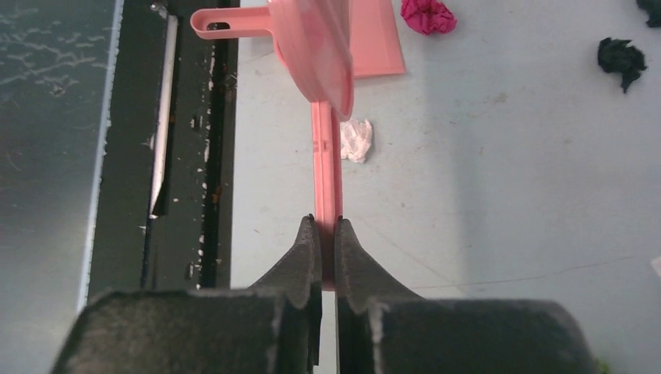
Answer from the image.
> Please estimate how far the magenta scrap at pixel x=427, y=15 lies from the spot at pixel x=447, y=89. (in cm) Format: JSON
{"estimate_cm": 7.3}
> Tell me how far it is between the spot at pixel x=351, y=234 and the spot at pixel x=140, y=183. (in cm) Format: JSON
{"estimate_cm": 30.8}
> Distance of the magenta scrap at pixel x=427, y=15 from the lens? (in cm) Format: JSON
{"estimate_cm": 32.5}
